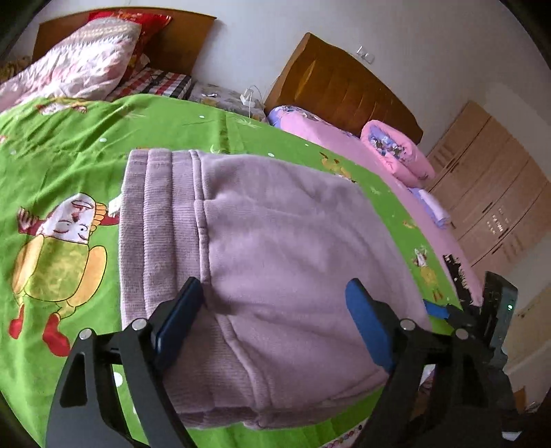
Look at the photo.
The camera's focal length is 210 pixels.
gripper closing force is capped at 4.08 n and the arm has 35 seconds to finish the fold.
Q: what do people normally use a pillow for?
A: resting their head while sleeping
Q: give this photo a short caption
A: greyish-purple fabric on a bed
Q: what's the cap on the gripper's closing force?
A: 4.08 n
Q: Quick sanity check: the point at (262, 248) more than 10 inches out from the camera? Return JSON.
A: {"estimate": false}
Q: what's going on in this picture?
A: a gripper with dark fingers is over a bed with a green cartoon-print sheet, where a greyish-purple piece of fabric is spread out, with another bed and some cabinets in the background.
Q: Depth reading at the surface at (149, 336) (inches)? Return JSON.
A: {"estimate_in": 2.4}
